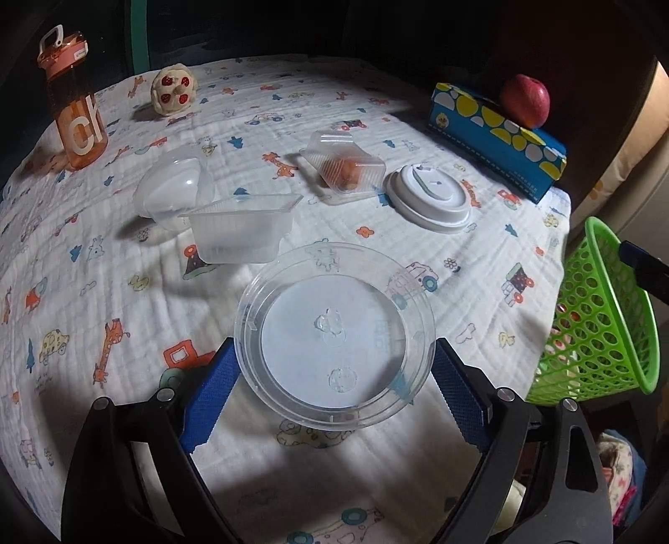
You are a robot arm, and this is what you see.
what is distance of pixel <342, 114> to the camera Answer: 33.1 centimetres.
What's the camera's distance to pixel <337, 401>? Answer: 11.5 centimetres.
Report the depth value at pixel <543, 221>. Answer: 26.0 centimetres.
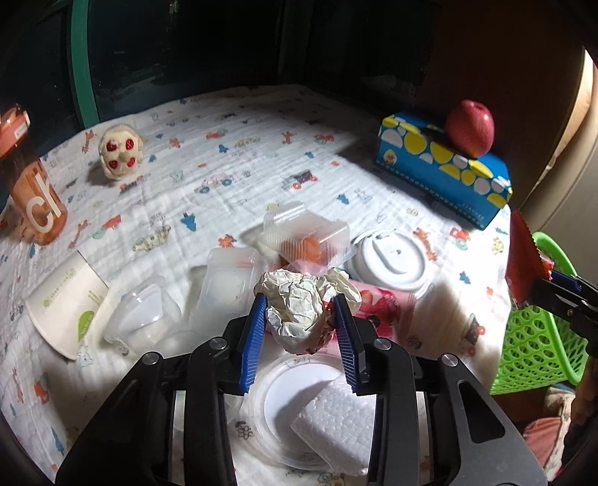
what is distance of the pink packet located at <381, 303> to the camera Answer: 17.9 centimetres.
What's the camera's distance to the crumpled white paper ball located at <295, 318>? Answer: 12.1 centimetres.
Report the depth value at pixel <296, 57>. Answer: 57.9 centimetres.
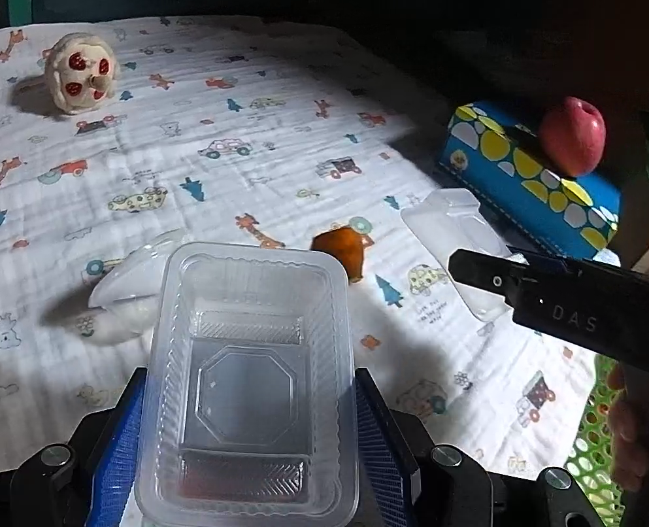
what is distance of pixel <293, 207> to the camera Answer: 34.1 centimetres.
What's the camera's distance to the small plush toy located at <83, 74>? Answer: 31.2 centimetres.
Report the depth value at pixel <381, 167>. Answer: 42.9 centimetres.
